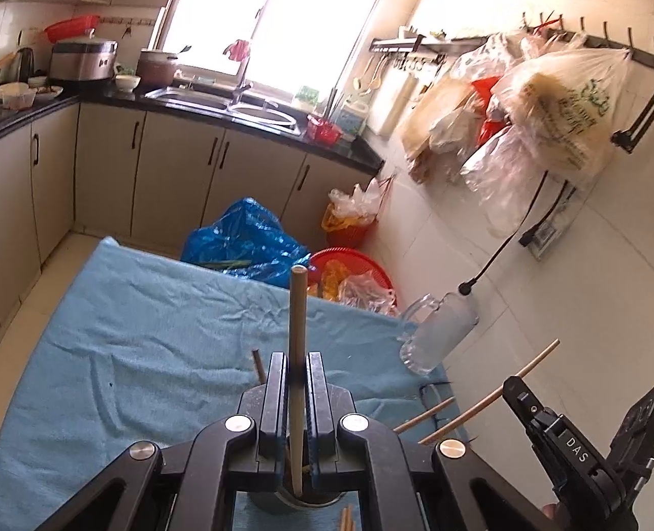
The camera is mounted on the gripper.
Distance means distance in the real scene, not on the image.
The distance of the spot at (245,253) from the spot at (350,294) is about 0.351 m.
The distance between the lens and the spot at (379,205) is 1.218 m.
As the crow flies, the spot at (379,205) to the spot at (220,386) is 0.999 m.
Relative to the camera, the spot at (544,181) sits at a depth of 0.575 m.
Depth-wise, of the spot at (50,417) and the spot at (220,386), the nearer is the spot at (50,417).
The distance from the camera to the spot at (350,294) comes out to 0.980 m.
